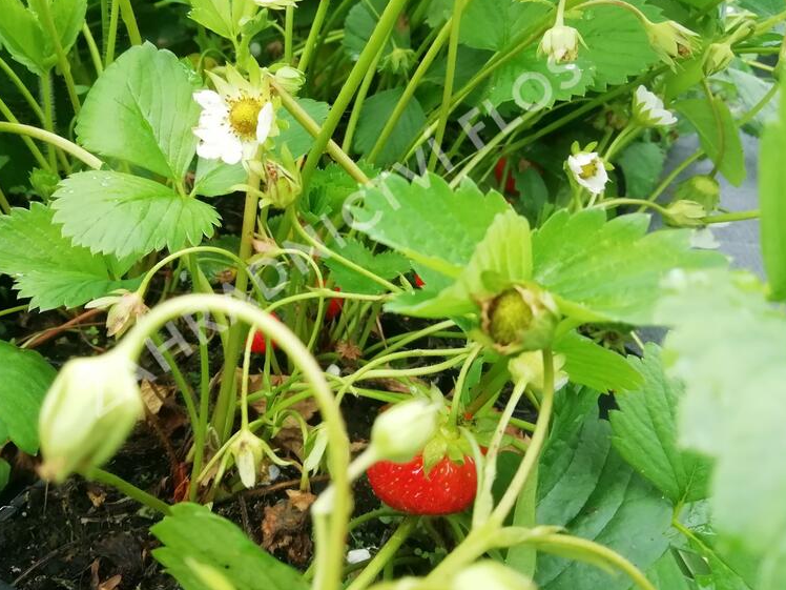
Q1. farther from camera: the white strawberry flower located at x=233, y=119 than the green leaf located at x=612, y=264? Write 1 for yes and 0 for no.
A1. 1

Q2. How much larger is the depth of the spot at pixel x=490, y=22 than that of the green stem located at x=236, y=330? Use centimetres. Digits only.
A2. 7

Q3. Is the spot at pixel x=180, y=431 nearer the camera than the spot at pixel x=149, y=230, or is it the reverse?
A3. spot at pixel x=149, y=230

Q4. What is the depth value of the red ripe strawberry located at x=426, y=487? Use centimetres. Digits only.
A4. 27

